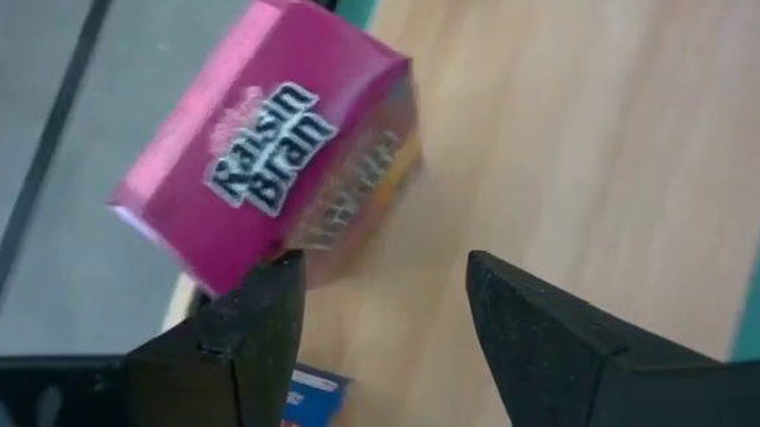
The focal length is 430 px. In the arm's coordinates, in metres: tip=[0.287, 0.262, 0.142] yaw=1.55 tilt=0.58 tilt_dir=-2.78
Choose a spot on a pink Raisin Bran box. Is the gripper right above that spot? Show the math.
Pink Raisin Bran box: pixel (273, 150)
Spot straight below the gripper: (420, 270)
Error right in the image ≈ -0.021 m
Error up in the image ≈ 0.026 m
Image right, in the arm's axes = (cos(yaw), sin(yaw)) = (cos(1.55), sin(1.55)) = (0.021, 1.000)
Image up, in the arm's axes = (-sin(yaw), cos(yaw)) = (-1.000, 0.021)
Move = error right × image right + error up × image up = -0.021 × (0.021, 1.000) + 0.026 × (-1.000, 0.021) = (-0.026, -0.020) m
Target = tip + move = (0.287, 0.262) + (-0.026, -0.020) = (0.261, 0.242) m
Length of the move = √((-0.026)² + (-0.020)²) = 0.033 m
Lined up (within 0.02 m)? 0.033 ≥ 0.02, so no
